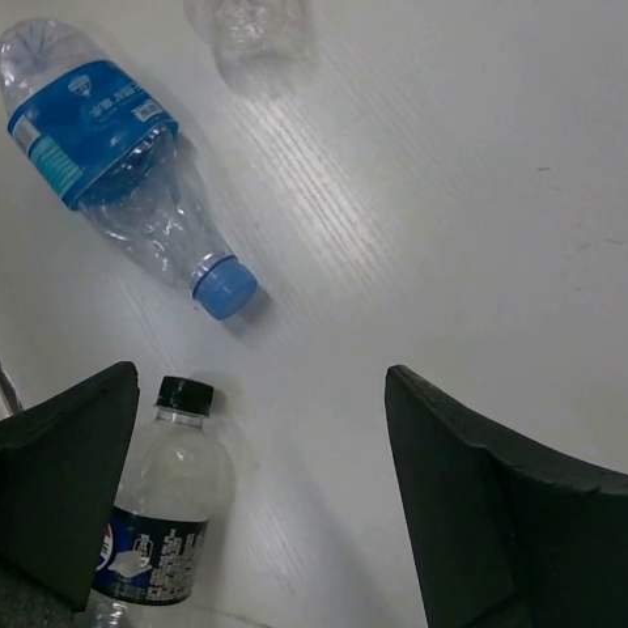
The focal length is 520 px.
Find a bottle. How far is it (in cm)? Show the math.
Position in the image: (85, 123)
Endpoints: (81, 211), (173, 119)
Size in pixels = √((173 − 81)² + (211 − 119)²) = 130 px
Actual size ≈ 7.7 cm
Depth = focal length × actual size / size in pixels = 520 × 7.7 / 130 = 30.8 cm
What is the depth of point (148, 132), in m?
0.297
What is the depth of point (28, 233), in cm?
34.7
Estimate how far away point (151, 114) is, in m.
0.300
